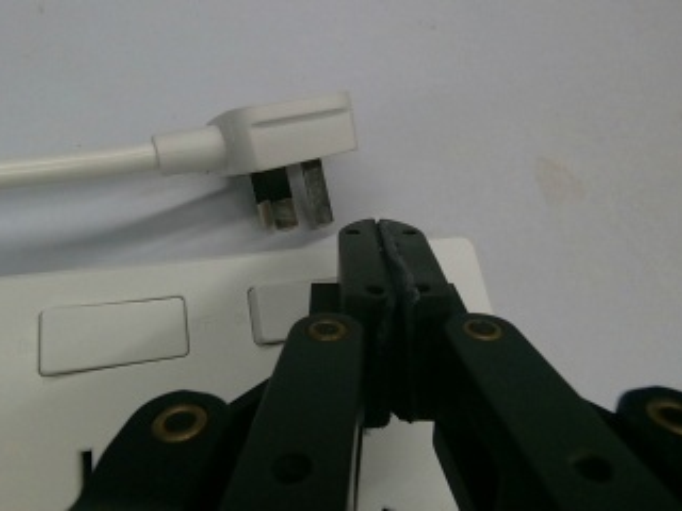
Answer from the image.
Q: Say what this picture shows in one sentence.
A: A closed black gripper is held over a flat white panel-like object, with a white three-pin plug and its cable lying just beyond on a pale surface.
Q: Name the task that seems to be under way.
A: Handling a power plug, perhaps plugging it in
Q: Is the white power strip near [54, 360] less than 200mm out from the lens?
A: Yes
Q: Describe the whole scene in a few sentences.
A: A black gripper with closed jaws and brass-coloured pivots reaches in from the bottom of the view. Beyond it, a white plug with metal and black prongs rests on a pale surface, its white cable running off to the left. Under the gripper is a flat white object with rectangular outlines on its top.
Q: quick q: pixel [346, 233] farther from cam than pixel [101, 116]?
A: No
